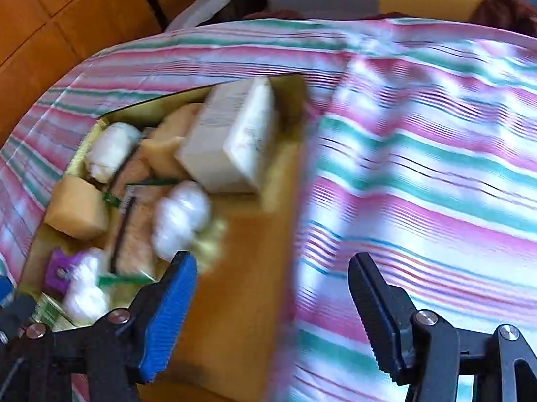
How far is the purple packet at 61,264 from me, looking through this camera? Approx. 23.8 cm.
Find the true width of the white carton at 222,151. Approx. 6.6 cm.
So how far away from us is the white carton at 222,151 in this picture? Approx. 21.9 cm.
